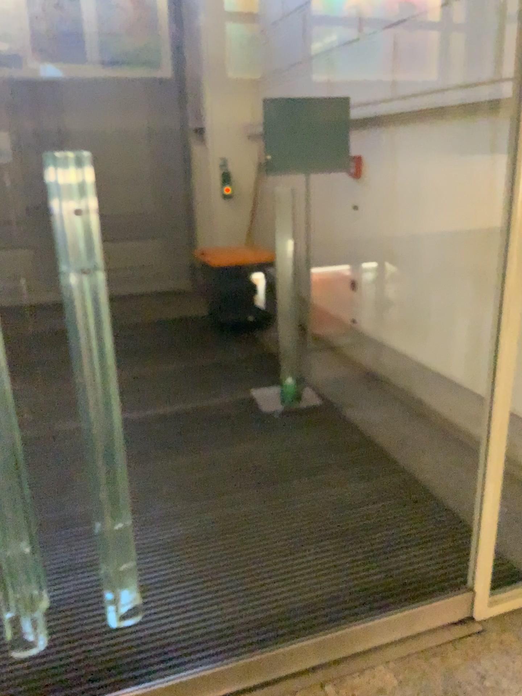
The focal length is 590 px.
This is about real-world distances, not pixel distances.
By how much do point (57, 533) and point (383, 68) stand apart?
3110 mm

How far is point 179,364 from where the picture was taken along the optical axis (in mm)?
4582

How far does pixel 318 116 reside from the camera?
10.8ft

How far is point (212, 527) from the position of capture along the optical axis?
8.32ft

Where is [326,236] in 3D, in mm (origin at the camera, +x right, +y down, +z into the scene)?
(516, -807, 4562)

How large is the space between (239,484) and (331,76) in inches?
116

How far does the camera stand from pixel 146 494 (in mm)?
2777

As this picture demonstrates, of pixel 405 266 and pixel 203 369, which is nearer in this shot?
pixel 405 266

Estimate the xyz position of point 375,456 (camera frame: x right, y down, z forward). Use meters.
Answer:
(0.61, 0.62, 3.11)

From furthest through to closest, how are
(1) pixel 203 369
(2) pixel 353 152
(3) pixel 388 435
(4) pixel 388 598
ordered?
(1) pixel 203 369
(2) pixel 353 152
(3) pixel 388 435
(4) pixel 388 598

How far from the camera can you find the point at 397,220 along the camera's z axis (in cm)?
366

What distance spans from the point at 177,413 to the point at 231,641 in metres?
1.87

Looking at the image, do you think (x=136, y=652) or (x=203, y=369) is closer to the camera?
(x=136, y=652)

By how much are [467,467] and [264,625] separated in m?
1.45

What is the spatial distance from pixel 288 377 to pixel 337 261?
1.02 metres

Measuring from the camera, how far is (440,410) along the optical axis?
11.3 ft

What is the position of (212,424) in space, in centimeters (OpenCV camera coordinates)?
(-29, 50, 354)

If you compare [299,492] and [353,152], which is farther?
[353,152]

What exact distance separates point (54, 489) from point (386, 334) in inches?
92.1

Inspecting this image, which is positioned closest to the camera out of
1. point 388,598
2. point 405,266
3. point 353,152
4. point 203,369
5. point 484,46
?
point 388,598

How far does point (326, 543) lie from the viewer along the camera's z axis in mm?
2414

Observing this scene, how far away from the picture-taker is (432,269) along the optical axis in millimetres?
3359

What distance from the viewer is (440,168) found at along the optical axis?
318cm
